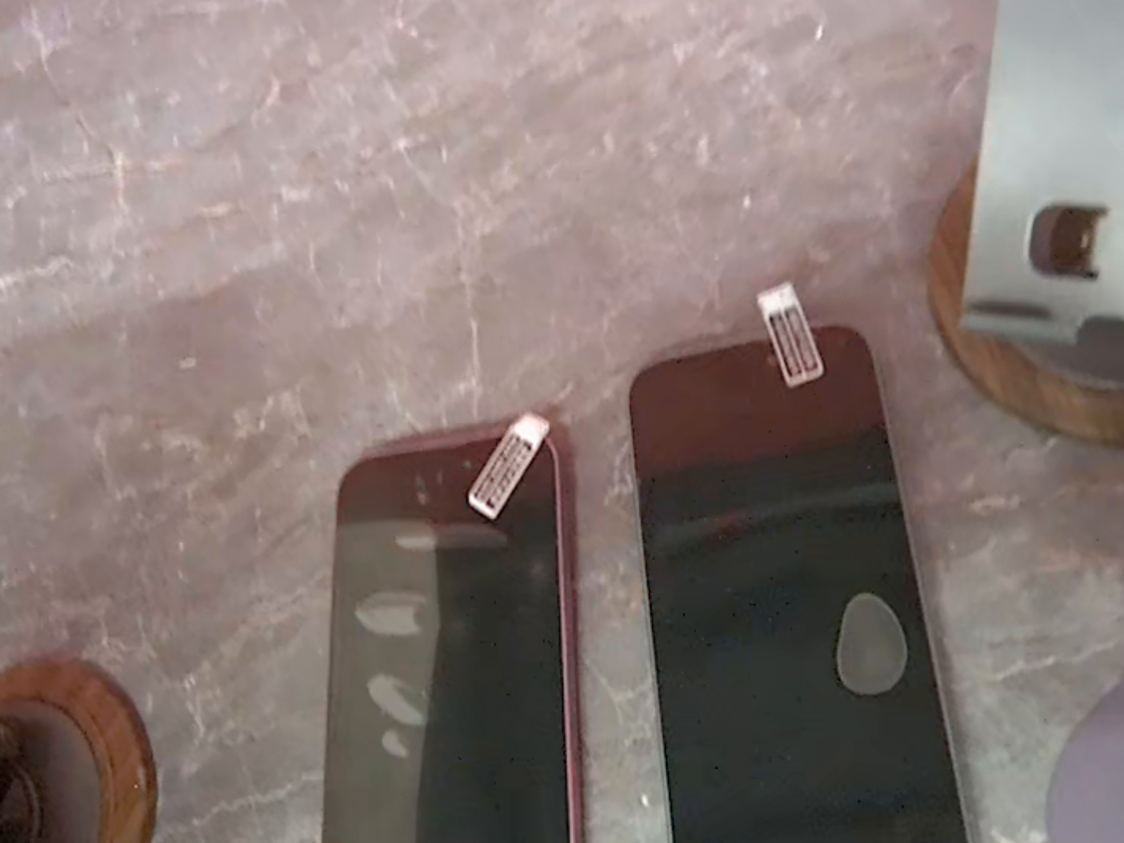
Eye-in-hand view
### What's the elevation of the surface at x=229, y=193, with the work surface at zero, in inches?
It's 0.0 in up.

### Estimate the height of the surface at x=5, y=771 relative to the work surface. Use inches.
Its height is 0.6 in.

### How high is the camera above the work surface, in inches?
It's 11.2 in up.

